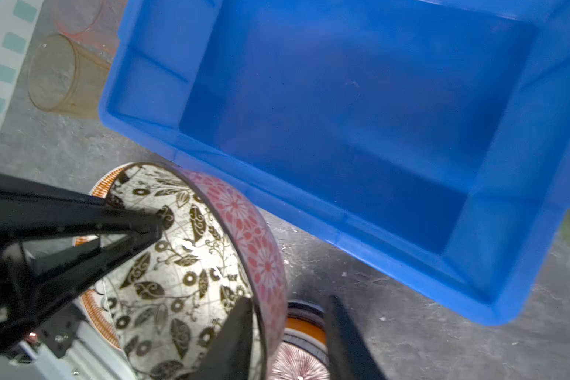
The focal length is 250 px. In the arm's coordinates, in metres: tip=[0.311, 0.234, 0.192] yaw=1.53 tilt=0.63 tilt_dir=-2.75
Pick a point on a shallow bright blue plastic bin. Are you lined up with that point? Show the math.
Shallow bright blue plastic bin: at (409, 101)
Spot straight below the gripper: (287, 312)
Error right in the image ≈ 0.076 m
Error up in the image ≈ 0.131 m
Image right, in the arm's axes = (cos(yaw), sin(yaw)) = (cos(1.53), sin(1.53)) = (0.041, 0.999)
Image up, in the arm's axes = (-sin(yaw), cos(yaw)) = (-0.999, 0.041)
Move = error right × image right + error up × image up = 0.076 × (0.041, 0.999) + 0.131 × (-0.999, 0.041) = (-0.128, 0.081) m
New position = tip + move = (0.311, 0.234) + (-0.128, 0.081) = (0.183, 0.315) m
Distance to move = √((-0.128)² + 0.081²) = 0.151 m
Lined up (within 0.02 m)? 0.151 ≥ 0.02, so no
